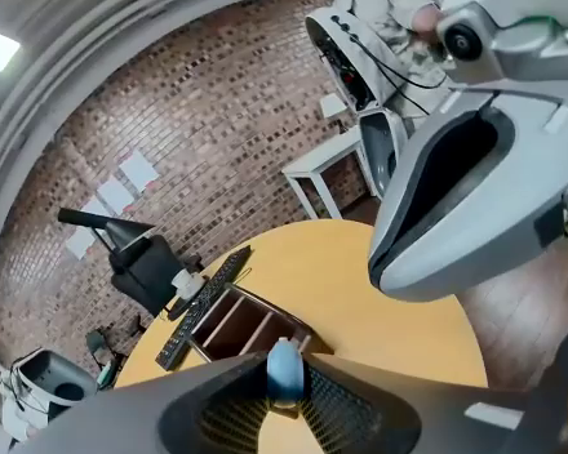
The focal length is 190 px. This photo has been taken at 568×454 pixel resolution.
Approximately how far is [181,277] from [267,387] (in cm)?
69.2

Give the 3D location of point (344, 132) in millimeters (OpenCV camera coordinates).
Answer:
(583, -947, 1826)

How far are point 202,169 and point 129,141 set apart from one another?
0.698 metres

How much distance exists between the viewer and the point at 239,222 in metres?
1.833

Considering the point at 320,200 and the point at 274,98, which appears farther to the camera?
the point at 320,200

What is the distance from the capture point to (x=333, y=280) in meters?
0.352

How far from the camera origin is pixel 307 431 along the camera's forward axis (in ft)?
0.501

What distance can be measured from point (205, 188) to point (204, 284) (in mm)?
1206

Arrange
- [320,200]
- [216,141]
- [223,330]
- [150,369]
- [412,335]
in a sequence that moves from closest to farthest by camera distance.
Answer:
[412,335] < [223,330] < [150,369] < [216,141] < [320,200]

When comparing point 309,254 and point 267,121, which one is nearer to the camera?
point 309,254

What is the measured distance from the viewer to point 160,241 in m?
1.392

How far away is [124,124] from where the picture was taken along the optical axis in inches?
52.32

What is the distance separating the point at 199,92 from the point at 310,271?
1832mm

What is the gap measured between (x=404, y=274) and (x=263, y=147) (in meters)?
1.857

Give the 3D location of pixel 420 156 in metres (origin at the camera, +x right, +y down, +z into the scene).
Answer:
(0.068, -0.038, 0.087)

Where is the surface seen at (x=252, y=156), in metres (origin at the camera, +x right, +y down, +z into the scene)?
(-0.282, -0.643, 1.738)

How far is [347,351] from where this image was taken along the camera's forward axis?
22.1cm

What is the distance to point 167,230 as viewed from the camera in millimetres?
1634

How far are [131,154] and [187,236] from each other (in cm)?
89.9

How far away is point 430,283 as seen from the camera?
0.197 feet

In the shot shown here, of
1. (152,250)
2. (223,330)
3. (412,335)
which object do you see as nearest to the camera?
(412,335)

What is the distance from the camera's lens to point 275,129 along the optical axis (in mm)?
1742

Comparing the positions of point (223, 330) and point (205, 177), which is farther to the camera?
point (205, 177)
